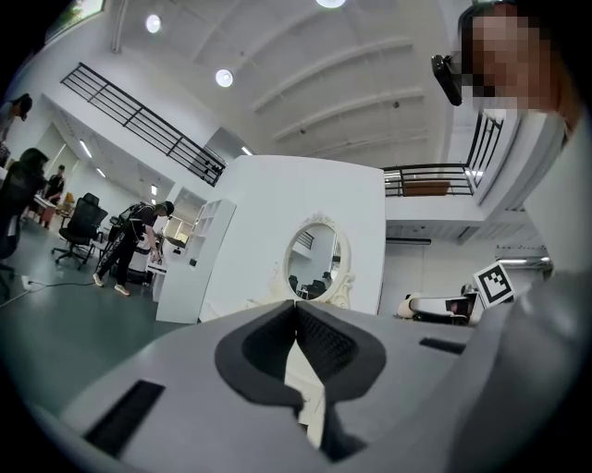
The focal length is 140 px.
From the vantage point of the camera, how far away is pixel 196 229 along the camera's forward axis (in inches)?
86.48

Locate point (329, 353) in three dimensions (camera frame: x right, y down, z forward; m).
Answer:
(0.021, 0.073, 0.068)

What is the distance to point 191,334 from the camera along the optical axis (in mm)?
54

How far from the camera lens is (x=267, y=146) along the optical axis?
539.1cm

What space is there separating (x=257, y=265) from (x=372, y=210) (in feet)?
3.706

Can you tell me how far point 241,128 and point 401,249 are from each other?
643.4cm

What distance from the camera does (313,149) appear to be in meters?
5.217

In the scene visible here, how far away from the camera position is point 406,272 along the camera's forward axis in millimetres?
2453

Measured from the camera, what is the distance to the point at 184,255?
2.213 meters

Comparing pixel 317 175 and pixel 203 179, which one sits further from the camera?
pixel 203 179

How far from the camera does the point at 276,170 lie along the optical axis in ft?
6.348

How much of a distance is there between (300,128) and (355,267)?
558.5cm

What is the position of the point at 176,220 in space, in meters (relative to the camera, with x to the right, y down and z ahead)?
(-3.683, -0.432, 3.525)

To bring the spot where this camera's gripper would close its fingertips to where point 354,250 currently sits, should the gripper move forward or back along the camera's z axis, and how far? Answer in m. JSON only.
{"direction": "forward", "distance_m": 0.768}

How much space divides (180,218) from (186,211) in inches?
11.52

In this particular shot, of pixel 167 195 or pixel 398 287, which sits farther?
pixel 167 195

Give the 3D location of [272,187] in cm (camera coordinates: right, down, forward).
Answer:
(-30.6, -63.3, 179.0)

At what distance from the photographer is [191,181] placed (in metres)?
3.212

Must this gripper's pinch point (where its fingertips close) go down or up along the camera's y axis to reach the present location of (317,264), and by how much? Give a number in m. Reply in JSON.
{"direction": "down", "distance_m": 0.172}

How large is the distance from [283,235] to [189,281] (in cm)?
147.6

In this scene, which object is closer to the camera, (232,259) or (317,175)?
(317,175)

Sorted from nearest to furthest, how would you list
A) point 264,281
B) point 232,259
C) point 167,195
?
point 264,281
point 232,259
point 167,195

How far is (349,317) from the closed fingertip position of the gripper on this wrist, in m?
0.042

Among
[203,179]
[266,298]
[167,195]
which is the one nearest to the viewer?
[266,298]

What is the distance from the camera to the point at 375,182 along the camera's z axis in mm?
989

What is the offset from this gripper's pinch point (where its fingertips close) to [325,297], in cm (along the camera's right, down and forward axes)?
(17.8, 34.6, 70.5)

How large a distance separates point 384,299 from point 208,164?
6.019 meters
